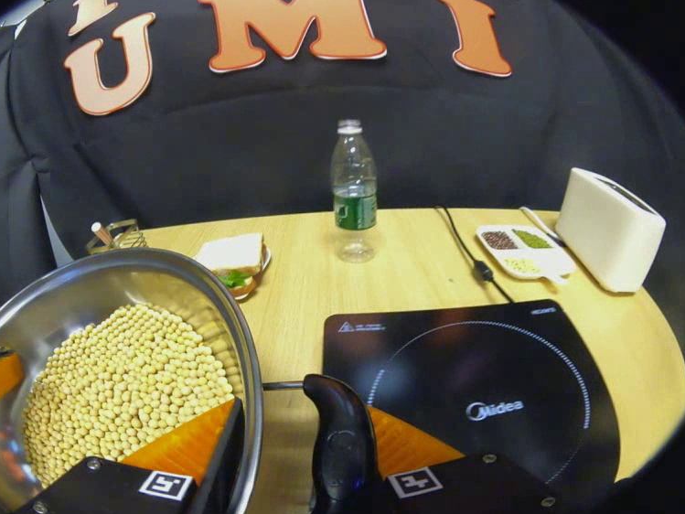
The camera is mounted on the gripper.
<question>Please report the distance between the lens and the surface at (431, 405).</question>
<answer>7.1 inches.</answer>
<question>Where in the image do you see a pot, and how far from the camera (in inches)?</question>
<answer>(65, 305), 6.3 inches</answer>
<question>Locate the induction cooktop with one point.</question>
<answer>(476, 379)</answer>
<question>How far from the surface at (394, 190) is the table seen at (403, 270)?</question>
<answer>Looks like 12.5 inches.</answer>
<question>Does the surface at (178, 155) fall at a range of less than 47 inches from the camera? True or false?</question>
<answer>True.</answer>
